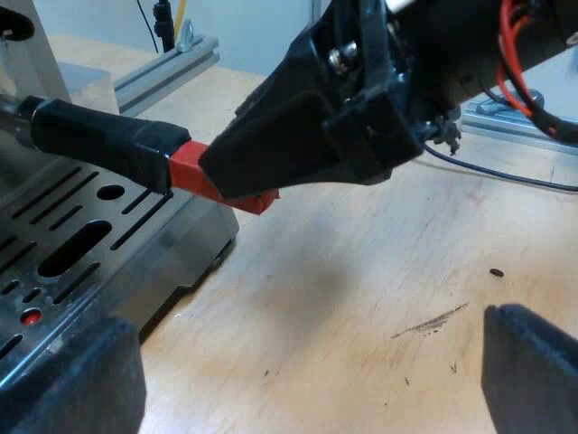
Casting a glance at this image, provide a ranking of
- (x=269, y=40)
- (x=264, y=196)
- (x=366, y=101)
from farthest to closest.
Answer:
(x=269, y=40) → (x=264, y=196) → (x=366, y=101)

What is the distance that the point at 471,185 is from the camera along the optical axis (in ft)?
1.638

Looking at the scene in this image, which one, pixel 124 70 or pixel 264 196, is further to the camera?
pixel 124 70

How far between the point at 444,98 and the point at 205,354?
0.738 feet

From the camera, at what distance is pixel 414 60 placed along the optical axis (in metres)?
0.174

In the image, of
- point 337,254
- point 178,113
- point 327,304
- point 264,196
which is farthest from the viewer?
point 178,113

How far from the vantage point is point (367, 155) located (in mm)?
141

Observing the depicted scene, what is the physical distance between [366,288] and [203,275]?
119 millimetres

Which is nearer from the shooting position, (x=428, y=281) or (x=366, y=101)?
(x=366, y=101)

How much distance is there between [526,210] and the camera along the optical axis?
0.471 m

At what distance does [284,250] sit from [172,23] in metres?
0.738

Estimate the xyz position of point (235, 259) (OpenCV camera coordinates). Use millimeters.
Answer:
(-47, 22, 416)

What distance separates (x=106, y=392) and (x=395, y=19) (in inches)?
5.23

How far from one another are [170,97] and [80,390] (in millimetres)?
579

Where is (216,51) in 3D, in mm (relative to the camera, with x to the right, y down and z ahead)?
(-105, -235, 725)

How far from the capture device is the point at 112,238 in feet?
1.128

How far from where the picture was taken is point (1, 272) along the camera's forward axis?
0.322 metres

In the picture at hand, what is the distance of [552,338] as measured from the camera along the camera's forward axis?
98 millimetres

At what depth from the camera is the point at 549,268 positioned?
413mm

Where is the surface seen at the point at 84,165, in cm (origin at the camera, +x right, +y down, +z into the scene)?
(-15.7, -4.8, 41.0)

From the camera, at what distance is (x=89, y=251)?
1.094 ft

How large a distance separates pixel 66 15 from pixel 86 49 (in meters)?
0.541

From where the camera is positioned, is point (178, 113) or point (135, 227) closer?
point (135, 227)
